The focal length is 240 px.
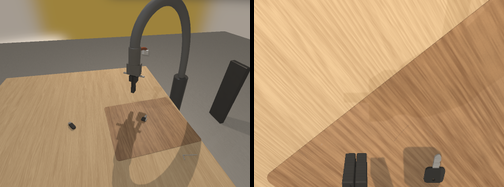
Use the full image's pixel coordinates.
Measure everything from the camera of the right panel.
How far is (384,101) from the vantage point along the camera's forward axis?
239 mm

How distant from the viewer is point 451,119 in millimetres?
251

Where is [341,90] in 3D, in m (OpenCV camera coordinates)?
(-0.037, -0.002, 0.233)

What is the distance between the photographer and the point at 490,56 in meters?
0.226

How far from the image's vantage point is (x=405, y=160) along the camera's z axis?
270 mm

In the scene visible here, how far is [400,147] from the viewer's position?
262 millimetres

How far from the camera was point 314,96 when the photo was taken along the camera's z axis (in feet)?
0.770

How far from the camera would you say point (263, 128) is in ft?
0.807

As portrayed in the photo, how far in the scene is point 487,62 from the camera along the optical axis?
0.749ft

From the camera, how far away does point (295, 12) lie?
0.205 m

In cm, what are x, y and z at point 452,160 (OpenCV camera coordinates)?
(8.7, 8.1, 27.3)
